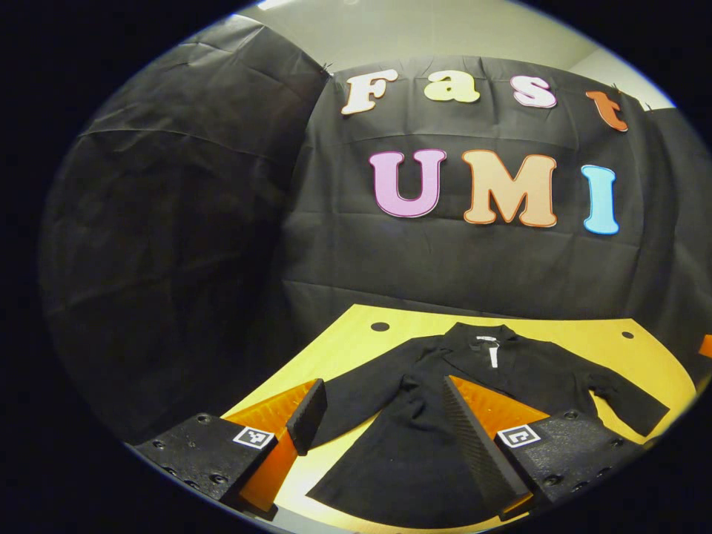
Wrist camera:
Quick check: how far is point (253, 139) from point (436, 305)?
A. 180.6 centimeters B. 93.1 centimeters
B

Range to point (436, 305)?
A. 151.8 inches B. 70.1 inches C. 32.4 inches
C

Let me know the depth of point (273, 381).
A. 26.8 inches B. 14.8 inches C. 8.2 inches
B

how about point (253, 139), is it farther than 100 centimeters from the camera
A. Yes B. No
B

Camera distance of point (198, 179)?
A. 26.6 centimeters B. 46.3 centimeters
B

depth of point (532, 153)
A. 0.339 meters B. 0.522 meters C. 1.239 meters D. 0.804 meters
B

